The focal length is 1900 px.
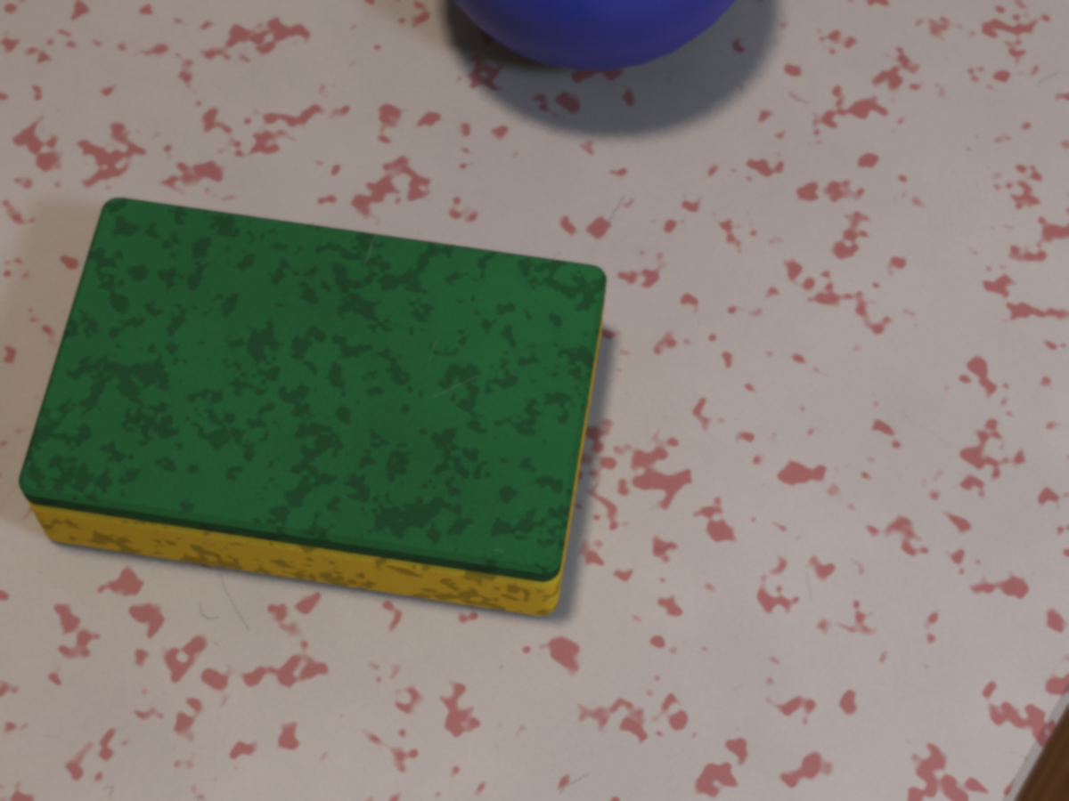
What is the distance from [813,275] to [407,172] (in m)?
0.087

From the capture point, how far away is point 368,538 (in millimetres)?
333

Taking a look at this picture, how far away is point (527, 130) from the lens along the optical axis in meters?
0.402

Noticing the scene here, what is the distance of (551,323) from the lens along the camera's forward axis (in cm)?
35.3

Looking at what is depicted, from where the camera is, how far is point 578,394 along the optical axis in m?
0.346

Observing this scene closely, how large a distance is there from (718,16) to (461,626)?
0.437 feet

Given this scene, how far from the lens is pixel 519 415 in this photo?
344 mm

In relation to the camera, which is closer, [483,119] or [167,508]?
[167,508]

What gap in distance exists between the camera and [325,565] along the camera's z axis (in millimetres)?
345

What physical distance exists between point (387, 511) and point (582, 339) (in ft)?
0.161

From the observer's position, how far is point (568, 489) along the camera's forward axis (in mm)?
338

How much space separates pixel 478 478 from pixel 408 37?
4.71 inches

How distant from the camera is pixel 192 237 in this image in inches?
14.18

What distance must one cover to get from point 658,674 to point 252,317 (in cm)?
10.0

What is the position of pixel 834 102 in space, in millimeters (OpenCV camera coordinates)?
(64, -64, 406)

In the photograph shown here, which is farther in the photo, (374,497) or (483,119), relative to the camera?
(483,119)

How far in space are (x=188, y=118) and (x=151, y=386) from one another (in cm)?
8.0

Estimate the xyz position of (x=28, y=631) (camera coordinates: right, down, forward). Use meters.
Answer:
(-0.093, 0.043, 0.350)

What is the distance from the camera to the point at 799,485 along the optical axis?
0.365 m

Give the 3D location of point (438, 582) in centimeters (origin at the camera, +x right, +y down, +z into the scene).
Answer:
(-1.7, 3.3, 34.3)

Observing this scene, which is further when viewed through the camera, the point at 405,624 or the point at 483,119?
the point at 483,119
